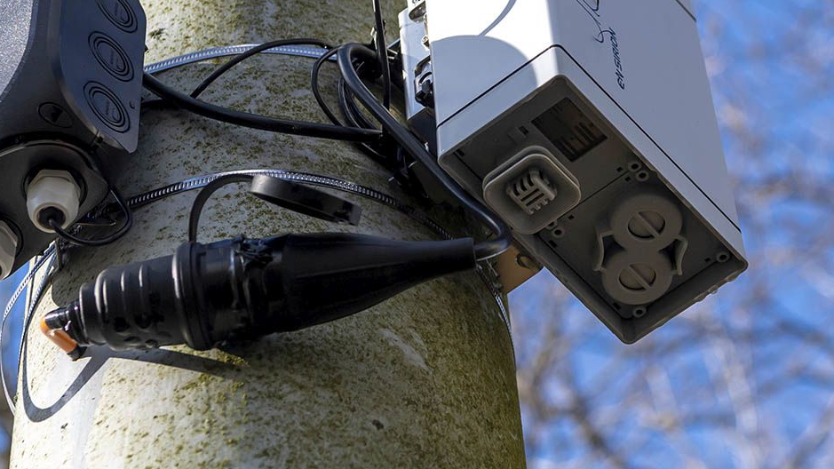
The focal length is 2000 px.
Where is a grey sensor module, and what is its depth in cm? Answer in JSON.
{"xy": [18, 108], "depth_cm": 81.6}
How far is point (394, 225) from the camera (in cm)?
84.6
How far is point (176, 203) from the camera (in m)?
0.835
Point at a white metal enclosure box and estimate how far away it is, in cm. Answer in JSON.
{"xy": [576, 87], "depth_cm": 82.2}
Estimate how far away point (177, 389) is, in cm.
77.0
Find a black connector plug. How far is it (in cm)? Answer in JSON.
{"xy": [246, 288], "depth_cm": 77.1}
